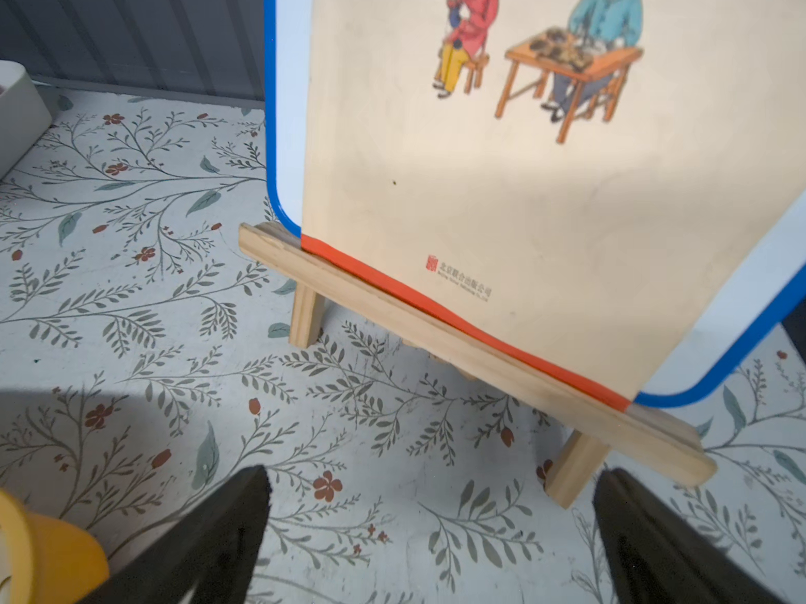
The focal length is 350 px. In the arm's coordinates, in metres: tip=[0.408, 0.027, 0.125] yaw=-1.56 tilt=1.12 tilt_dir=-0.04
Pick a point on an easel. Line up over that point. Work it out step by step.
Easel: at (643, 433)
Where the gripper would land: (415, 530)
Offset right in the picture ≈ 0.081 m
Offset up in the picture ≈ 0.023 m
Picture right, in the arm's axes = (cos(yaw), sin(yaw)) = (cos(-1.56), sin(-1.56)) = (0.011, -1.000)
Picture up, in the arm's axes = (-sin(yaw), cos(yaw)) = (1.000, 0.011)
Move = offset right × picture right + offset up × picture up = 0.081 × (0.011, -1.000) + 0.023 × (1.000, 0.011) = (0.024, -0.081) m
New position = tip + move = (0.408, 0.027) + (0.024, -0.081) = (0.432, -0.054) m
Distance to move = √(0.024² + (-0.081)²) = 0.084 m
Lined up before the move (within 0.02 m)? 0.084 ≥ 0.02, so no
